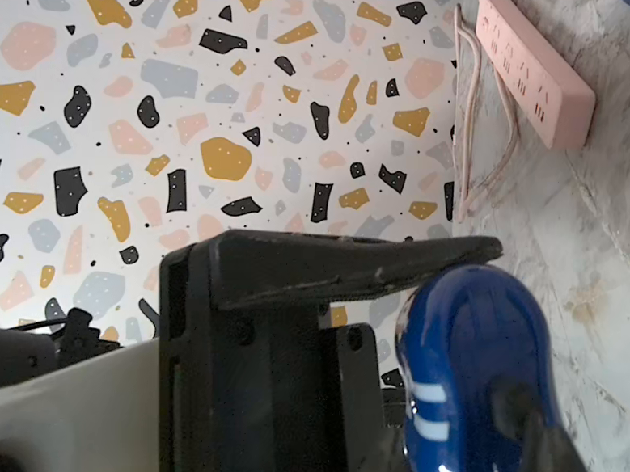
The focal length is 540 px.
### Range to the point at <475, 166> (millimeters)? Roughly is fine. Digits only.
607

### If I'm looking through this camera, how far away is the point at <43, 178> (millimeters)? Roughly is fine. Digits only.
797

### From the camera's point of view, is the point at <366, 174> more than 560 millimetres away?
yep

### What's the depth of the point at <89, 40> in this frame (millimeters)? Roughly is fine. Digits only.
773

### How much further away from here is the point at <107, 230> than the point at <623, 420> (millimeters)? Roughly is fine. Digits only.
502

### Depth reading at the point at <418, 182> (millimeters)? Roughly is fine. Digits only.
789

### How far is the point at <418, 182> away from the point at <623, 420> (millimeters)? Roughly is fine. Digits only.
518

